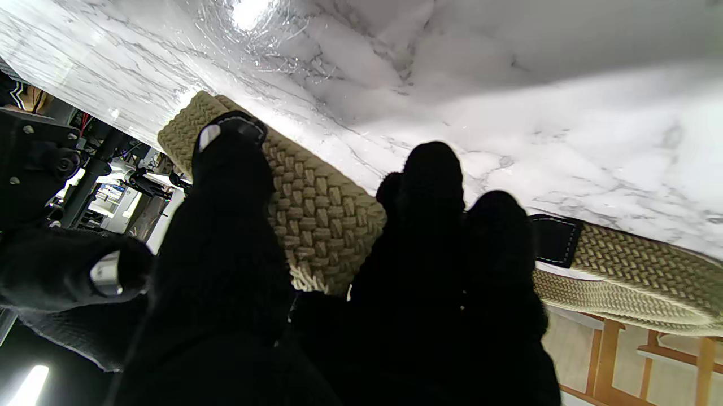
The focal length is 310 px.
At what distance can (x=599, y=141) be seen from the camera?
13.0cm

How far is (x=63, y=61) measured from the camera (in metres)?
0.367

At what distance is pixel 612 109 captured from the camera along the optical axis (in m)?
0.112

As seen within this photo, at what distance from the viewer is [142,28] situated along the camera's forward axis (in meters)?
0.206

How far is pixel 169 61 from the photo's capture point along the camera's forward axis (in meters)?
0.240

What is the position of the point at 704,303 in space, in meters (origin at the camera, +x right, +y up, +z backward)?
(0.203, -0.051, -0.175)

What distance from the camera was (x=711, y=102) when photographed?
0.094m

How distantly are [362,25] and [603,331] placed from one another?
53.4 centimetres

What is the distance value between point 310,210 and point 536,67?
9.7 centimetres

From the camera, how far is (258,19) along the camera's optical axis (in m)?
0.149

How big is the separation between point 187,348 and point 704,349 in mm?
582

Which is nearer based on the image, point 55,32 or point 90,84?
point 55,32

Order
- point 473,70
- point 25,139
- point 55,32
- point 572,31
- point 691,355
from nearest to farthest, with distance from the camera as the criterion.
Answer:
point 572,31
point 473,70
point 25,139
point 55,32
point 691,355

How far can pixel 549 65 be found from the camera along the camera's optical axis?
0.350 ft

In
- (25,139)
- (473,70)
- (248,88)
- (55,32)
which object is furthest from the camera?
(55,32)

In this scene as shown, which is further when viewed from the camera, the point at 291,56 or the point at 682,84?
the point at 291,56

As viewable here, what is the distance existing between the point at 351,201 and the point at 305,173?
0.022m

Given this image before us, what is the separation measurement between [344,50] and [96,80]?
42.0cm

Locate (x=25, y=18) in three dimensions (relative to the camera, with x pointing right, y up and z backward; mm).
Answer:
(-309, 185, -281)

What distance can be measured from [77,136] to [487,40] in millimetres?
221

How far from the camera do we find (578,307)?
304 millimetres

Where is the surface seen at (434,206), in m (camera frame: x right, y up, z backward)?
(0.030, 0.004, -0.115)

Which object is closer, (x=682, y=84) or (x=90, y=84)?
(x=682, y=84)
